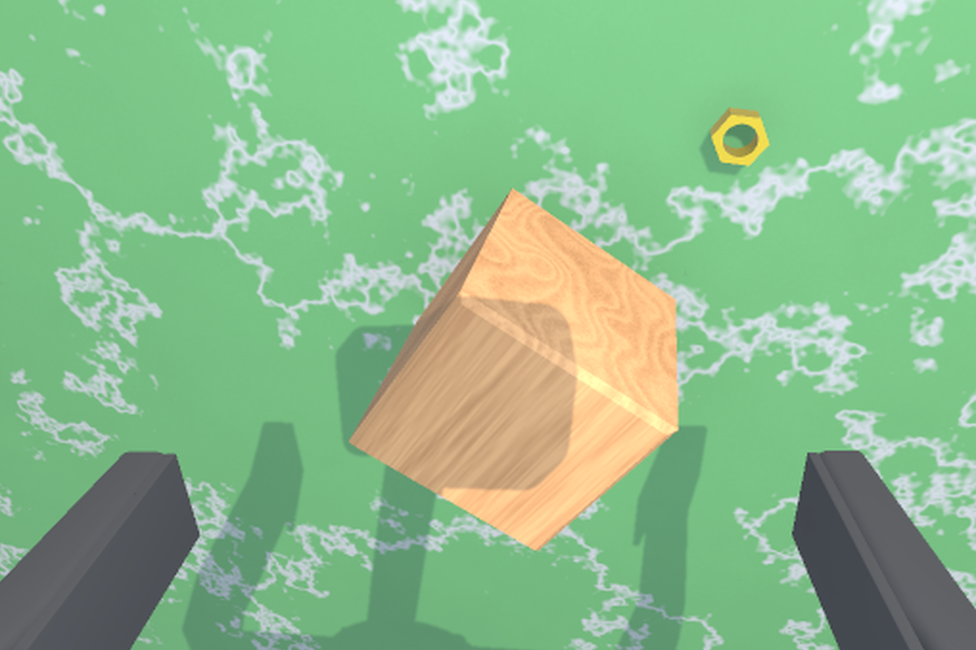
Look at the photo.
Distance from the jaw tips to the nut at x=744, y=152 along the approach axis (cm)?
4.7 cm

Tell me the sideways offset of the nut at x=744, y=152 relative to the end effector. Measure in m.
0.048 m right

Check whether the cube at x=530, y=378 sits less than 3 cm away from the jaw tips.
yes

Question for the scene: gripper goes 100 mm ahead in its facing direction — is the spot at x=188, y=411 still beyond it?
no

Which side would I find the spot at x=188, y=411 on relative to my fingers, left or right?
left

